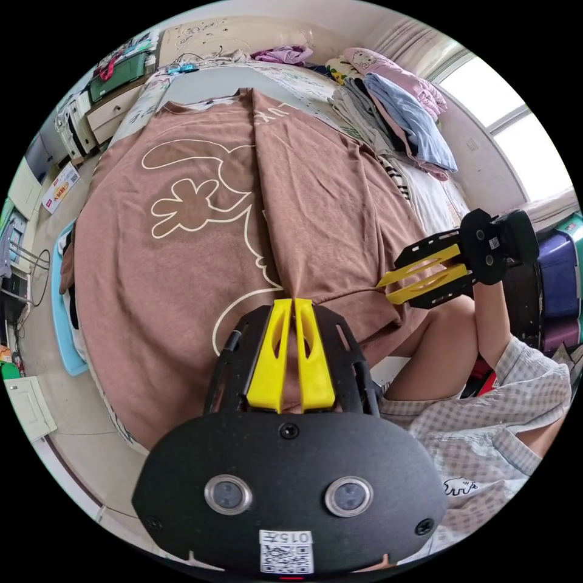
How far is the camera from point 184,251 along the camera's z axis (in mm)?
189

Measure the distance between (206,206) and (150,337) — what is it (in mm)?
192

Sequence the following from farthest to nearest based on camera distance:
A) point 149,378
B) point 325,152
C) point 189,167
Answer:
point 325,152, point 189,167, point 149,378

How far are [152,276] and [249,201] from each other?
17.1 centimetres

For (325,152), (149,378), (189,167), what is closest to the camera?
(149,378)

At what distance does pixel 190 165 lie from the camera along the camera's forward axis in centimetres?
21.0

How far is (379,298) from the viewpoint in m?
0.26

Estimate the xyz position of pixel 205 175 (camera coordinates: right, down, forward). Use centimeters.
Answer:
(-14.3, -19.9, 21.4)

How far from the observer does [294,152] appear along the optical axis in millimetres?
267

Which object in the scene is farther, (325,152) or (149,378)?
(325,152)

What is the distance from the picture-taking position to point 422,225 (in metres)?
0.38

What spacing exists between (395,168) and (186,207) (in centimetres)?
58.3

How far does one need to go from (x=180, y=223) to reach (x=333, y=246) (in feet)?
0.74

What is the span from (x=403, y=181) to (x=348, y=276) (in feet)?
1.42

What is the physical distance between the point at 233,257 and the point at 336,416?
20.1 centimetres

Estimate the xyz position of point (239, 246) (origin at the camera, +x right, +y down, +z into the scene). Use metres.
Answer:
(-0.069, -0.066, 0.209)

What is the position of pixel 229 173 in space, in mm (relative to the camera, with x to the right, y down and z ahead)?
(-104, -202, 225)

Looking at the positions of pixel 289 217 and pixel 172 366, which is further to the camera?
pixel 289 217

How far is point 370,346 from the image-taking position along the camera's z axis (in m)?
0.25

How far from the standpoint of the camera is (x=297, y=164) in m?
0.26

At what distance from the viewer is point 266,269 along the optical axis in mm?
213

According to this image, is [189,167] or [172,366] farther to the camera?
[189,167]

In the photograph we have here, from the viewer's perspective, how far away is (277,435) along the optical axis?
4.4 cm
